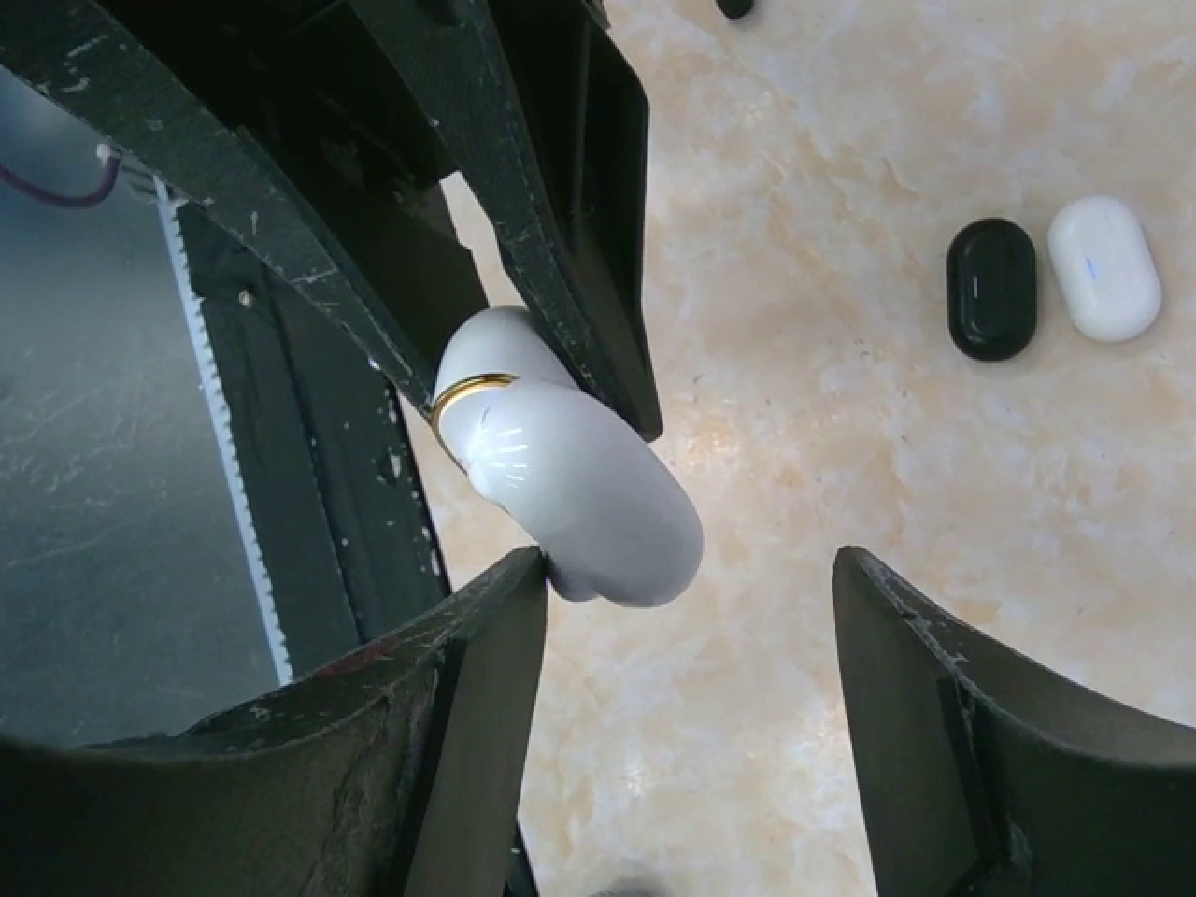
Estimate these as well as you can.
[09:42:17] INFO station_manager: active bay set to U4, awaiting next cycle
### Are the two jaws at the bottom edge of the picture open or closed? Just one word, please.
Open

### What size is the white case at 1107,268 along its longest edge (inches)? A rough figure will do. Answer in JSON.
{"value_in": 3}

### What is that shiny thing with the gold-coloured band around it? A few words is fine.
A glossy white rounded case

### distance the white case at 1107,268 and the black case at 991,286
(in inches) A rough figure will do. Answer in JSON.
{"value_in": 2}

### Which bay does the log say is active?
The active bay is U4.

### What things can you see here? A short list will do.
Black gripper jaws, white and black rounded cases, marbled surface

